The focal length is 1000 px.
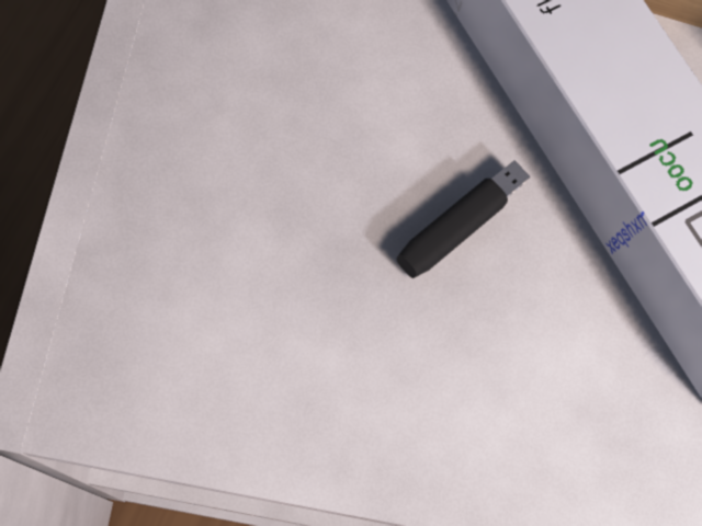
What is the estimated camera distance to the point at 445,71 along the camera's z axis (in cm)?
35.9

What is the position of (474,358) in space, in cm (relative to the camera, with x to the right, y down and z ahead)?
(4.1, 3.2, 33.1)

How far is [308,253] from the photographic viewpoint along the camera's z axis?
335 millimetres

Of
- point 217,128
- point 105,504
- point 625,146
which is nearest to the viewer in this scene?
point 625,146

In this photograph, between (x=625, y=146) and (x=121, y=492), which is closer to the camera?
(x=625, y=146)

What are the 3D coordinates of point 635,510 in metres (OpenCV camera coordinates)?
(0.092, 0.080, 0.322)

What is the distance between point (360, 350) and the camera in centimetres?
32.8

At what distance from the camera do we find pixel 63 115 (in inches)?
25.47

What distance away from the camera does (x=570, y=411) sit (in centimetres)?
32.9

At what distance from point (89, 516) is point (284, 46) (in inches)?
10.80

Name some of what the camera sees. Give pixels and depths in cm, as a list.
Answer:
- plug (461,220): 33.0 cm

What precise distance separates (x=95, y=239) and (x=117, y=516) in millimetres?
301

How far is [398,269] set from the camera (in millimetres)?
337

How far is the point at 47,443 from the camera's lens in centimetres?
30.9

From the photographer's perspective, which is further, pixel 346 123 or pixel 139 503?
pixel 139 503

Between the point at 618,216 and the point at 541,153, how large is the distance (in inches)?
1.60

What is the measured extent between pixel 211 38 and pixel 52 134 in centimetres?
32.2

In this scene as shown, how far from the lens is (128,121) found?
1.120 feet
